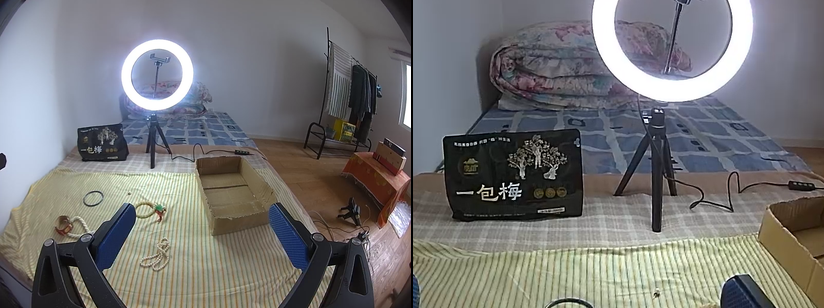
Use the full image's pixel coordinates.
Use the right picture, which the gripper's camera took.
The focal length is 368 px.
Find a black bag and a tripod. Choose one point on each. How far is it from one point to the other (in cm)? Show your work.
Black bag: pixel (511, 175), depth ≈ 61.6 cm
Tripod: pixel (657, 157), depth ≈ 61.3 cm
Gap in the image plane ≈ 25.0 cm
Depth gap = 61.6 - 61.3 = 0.3 cm
Straight-line distance = √(gap in the image plane² + depth gap²) = √(25.0² + 0.3²) = 25.0 cm
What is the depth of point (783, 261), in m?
0.472
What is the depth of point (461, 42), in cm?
107.3
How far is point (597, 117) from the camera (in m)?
1.254
